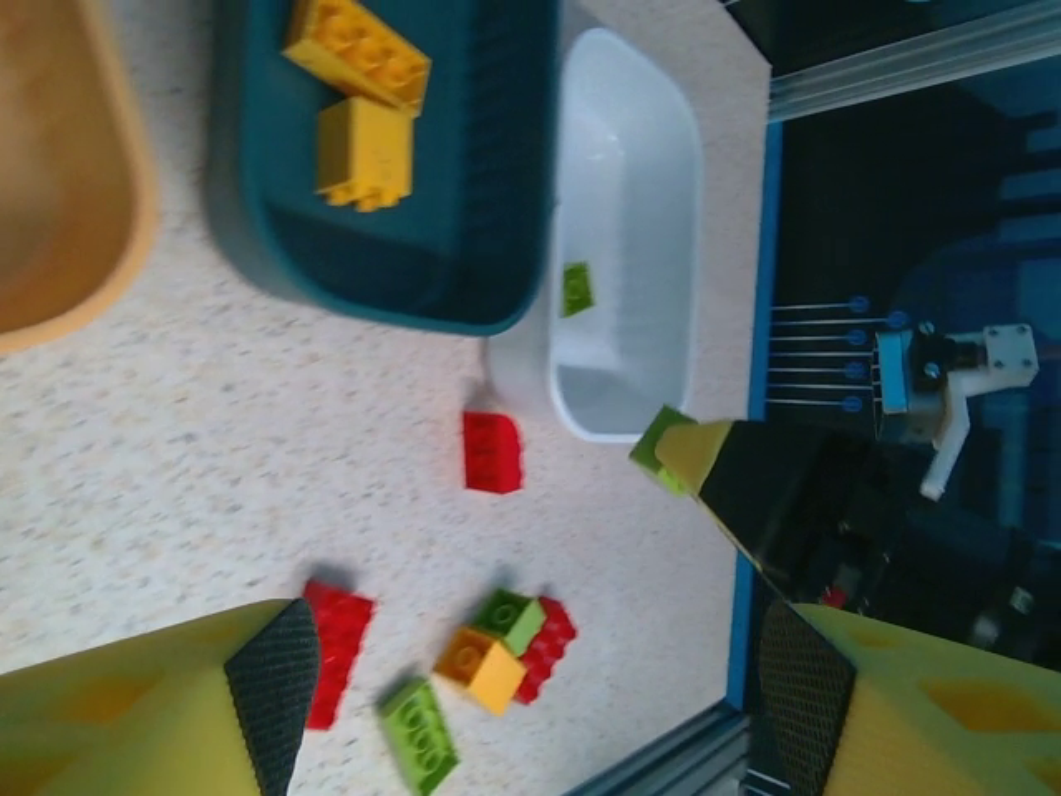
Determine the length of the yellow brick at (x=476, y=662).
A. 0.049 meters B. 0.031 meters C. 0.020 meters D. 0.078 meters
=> A. 0.049 meters
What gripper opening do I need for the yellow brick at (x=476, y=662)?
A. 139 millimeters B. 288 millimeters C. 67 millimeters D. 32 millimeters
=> D. 32 millimeters
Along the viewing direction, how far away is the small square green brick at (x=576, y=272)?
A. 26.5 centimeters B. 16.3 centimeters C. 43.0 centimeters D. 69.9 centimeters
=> C. 43.0 centimeters
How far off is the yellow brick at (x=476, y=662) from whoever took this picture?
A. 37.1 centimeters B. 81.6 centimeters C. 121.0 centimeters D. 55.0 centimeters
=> A. 37.1 centimeters
